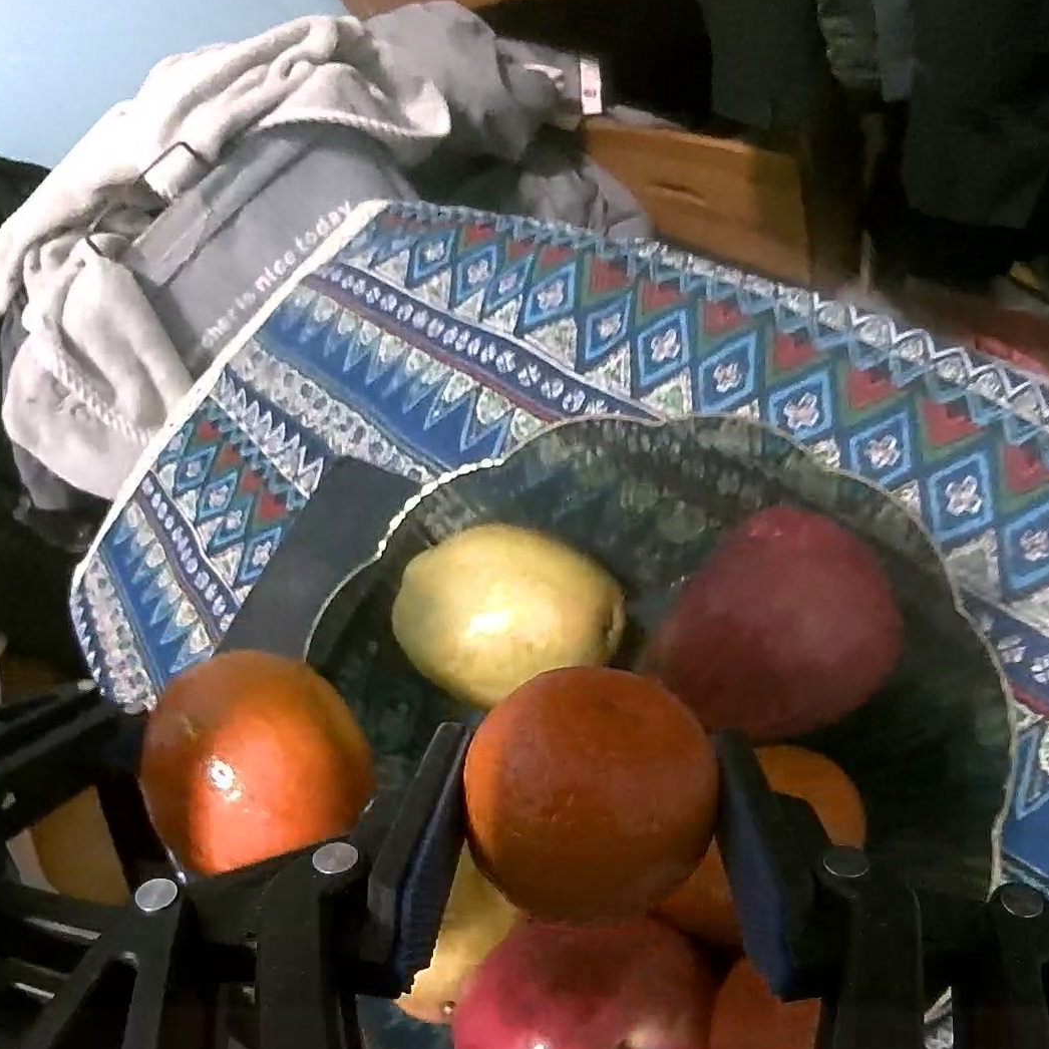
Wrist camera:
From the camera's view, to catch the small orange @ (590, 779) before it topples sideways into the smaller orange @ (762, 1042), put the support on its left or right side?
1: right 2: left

1: right

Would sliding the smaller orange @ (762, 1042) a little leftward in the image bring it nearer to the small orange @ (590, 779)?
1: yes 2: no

1: yes

